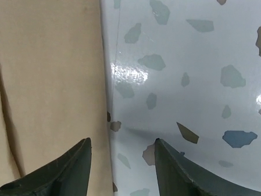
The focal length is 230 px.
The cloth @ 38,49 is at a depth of 172 millimeters.
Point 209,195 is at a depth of 57 millimeters.
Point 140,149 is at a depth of 168 millimeters.
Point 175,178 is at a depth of 89 millimeters.
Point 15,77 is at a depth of 190 millimeters.
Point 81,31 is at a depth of 156 millimeters.
